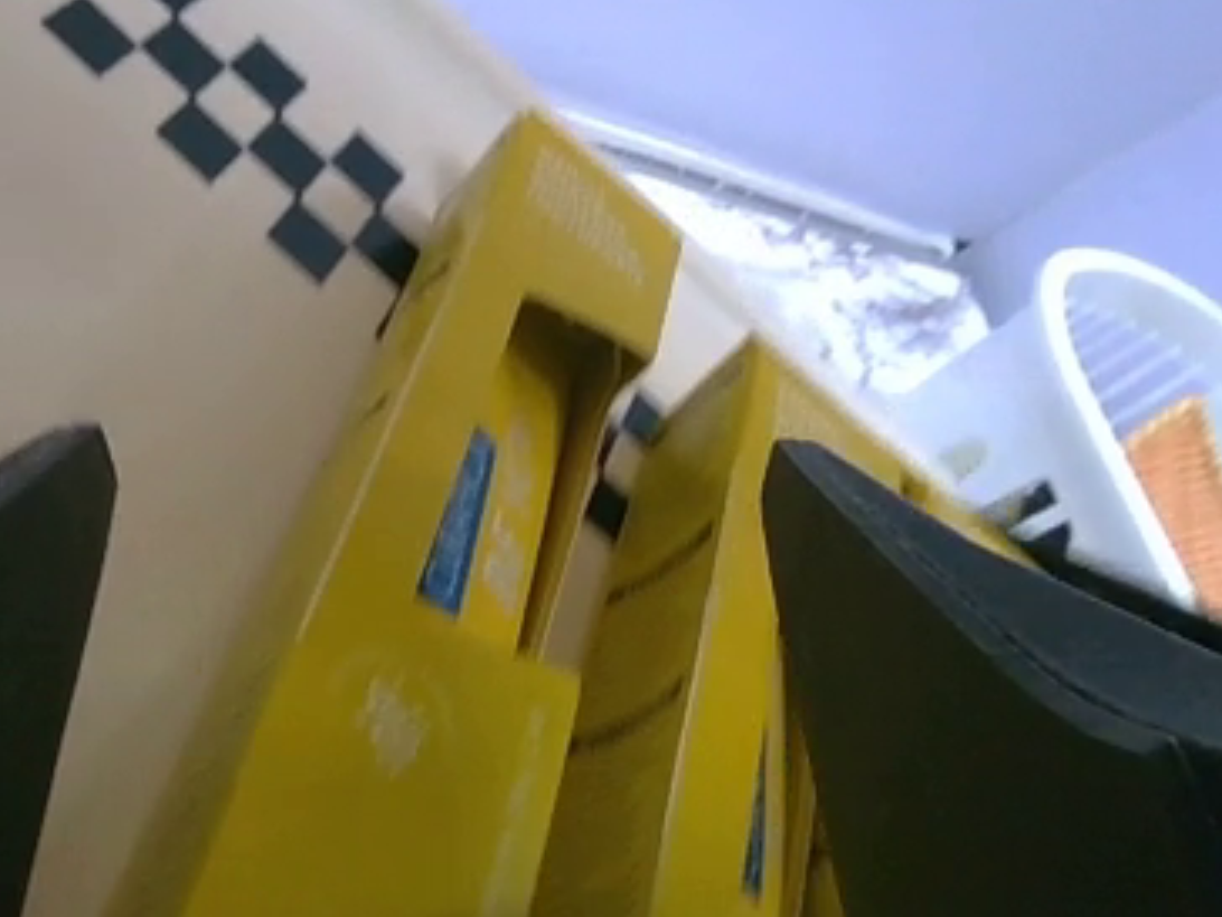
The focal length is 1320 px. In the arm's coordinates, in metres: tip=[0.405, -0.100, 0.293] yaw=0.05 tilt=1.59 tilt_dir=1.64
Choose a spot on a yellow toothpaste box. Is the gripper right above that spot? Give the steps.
Yellow toothpaste box: pixel (330, 911)
Going straight down, the gripper lands at: (366, 524)
Error right in the image ~ -0.001 m
Error up in the image ~ -0.044 m
Image right, in the arm's axes = (cos(yaw), sin(yaw)) = (cos(0.05), sin(0.05)) = (0.999, 0.050)
Image up, in the arm's axes = (-sin(yaw), cos(yaw)) = (-0.050, 0.999)
Move = error right * image right + error up * image up = -0.001 * (0.999, 0.050) + (-0.044) * (-0.050, 0.999) = (0.001, -0.044) m
Goal = tip + move = (0.405, -0.100) + (0.001, -0.044) = (0.406, -0.144) m
Length of the move = sqrt(0.001**2 + (-0.044)**2) = 0.044 m
Lined up (within 0.02 m)? 0.044 >= 0.02, so no
